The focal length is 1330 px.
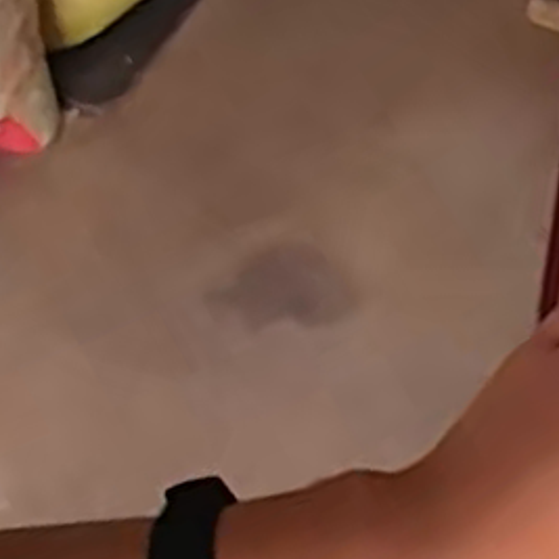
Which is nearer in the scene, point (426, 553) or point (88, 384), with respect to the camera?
point (426, 553)

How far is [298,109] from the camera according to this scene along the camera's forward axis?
73.21 inches

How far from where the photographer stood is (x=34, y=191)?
5.873 feet

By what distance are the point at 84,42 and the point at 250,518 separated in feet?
5.322

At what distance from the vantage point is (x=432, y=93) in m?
1.894

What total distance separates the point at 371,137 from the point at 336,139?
0.052 metres

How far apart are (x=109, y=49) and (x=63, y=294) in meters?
0.439

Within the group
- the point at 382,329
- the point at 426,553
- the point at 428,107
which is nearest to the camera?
the point at 426,553

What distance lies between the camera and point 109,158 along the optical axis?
71.48 inches

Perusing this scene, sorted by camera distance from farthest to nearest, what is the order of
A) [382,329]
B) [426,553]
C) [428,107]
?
1. [428,107]
2. [382,329]
3. [426,553]

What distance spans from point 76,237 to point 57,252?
32 mm

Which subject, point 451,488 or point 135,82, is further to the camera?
point 135,82

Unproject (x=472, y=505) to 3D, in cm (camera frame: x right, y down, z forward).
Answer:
(5.9, 6.9, 41.2)

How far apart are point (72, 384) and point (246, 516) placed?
4.318 feet

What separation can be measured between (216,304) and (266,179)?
21.3cm

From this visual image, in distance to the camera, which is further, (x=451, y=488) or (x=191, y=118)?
(x=191, y=118)

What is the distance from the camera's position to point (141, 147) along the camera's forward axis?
1829 mm

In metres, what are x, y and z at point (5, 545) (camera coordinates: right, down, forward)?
(-0.089, 0.086, 0.431)

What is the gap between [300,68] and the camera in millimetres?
1905

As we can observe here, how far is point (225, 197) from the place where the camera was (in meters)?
1.794

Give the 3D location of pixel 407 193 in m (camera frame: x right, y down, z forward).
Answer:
(0.173, -0.116, 1.812)

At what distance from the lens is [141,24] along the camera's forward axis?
1.973m

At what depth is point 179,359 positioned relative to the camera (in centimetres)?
172.6
